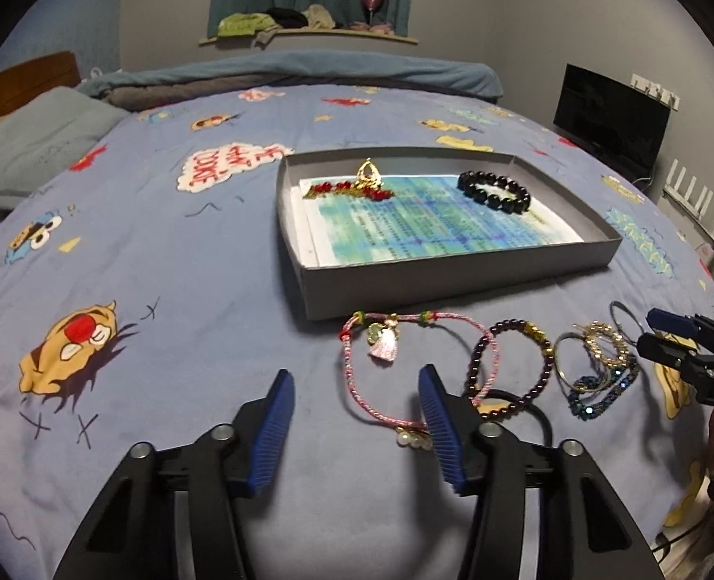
Find a shallow grey tray and give the pixel. Write "n/a" for anything that's not in the picture.
Answer: (458,277)
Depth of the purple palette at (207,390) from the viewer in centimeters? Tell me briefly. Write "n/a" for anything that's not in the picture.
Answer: n/a
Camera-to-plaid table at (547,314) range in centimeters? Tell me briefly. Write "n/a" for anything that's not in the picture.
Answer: n/a
